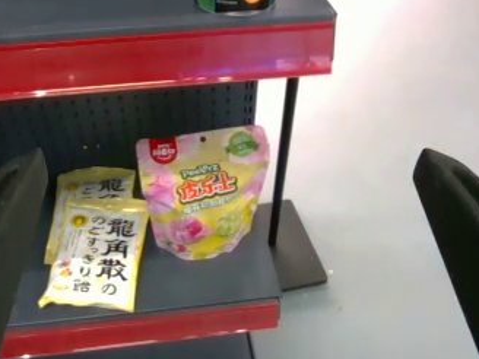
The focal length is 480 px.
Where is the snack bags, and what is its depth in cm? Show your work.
Position in the image: (98, 256)
Endpoints: (59, 248), (139, 260)
Span in pixels = √((139 - 59)² + (260 - 248)²) = 81 px
Actual span ≈ 12.0 cm
Distance = focal length × actual span / span in pixels = 480 × 12.0 / 81 = 71.1 cm
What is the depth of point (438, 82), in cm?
193.5
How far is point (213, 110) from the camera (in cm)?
81.3
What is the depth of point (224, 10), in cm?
36.7
